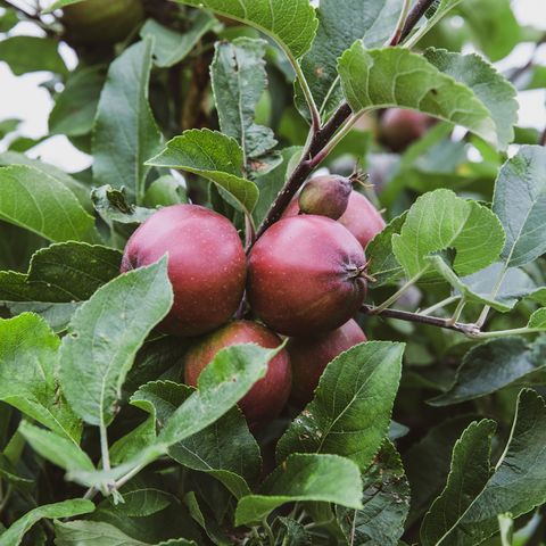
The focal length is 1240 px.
Depth to the cluster of apple, please. [cm] Digits only.
=> 64.8
What's the cluster of apple's width in cm? Digits only.
=> 12.8
For my lab report, what is the width of the ripe red fruit at pixel (192, 264) in cm? Digits only.
=> 6.7
Length of the green leaf at pixel (199, 404) (longest side) in cm? Digits only.
=> 11.0
need width of the brown branch at pixel (304, 166)
[cm] Digits only.
=> 0.8
